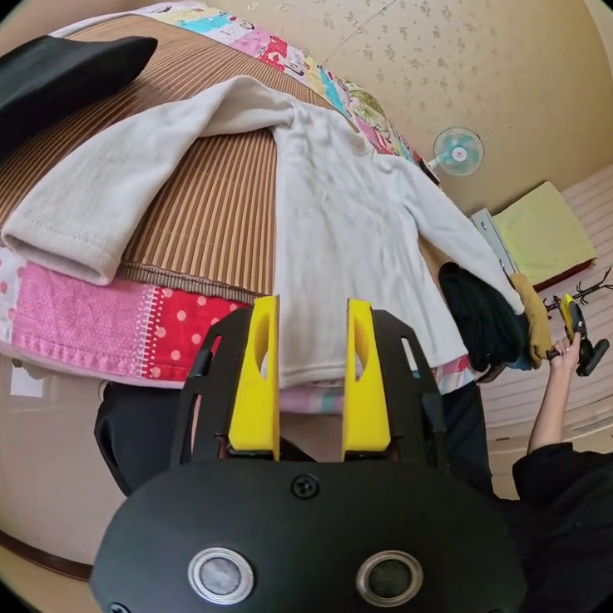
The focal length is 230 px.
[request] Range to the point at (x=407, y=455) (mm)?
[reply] 57 mm
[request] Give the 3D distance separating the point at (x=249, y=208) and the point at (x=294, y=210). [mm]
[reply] 66 mm
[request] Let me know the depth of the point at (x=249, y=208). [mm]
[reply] 271 mm
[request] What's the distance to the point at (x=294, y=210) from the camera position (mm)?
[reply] 308 mm
